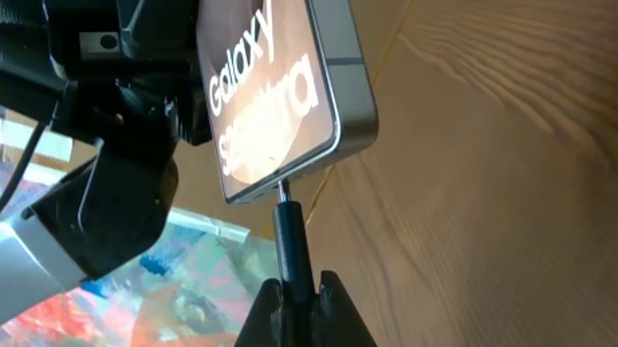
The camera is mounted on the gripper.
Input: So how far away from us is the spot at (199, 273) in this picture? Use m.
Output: 0.951
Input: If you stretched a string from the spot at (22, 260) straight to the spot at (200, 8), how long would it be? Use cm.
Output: 18.9
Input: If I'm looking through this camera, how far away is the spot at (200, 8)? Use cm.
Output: 13.2
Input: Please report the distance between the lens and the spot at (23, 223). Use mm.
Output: 229
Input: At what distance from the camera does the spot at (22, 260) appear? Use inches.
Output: 9.2
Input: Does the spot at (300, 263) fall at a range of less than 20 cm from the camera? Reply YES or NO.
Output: YES.
